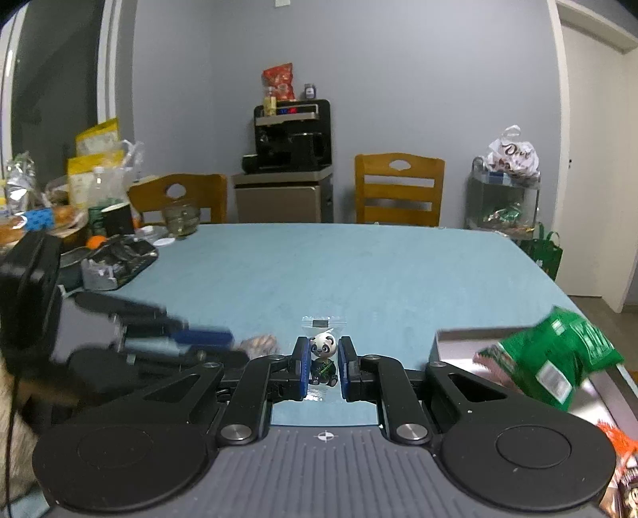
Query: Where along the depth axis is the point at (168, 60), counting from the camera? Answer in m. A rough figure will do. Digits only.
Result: 1.02
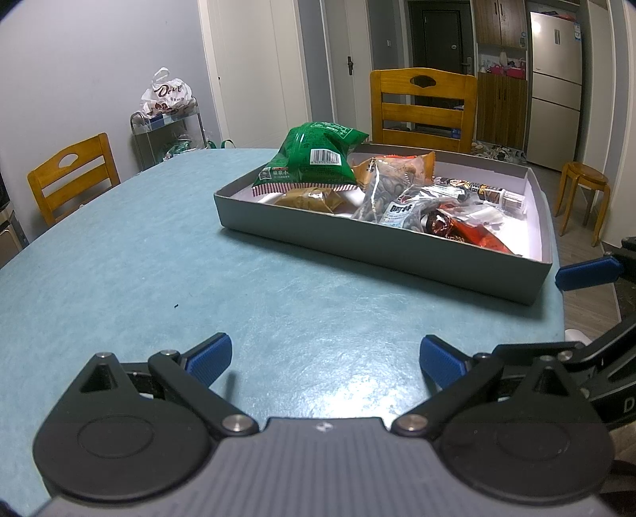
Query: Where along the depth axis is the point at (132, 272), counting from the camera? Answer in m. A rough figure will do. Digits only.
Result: 0.27
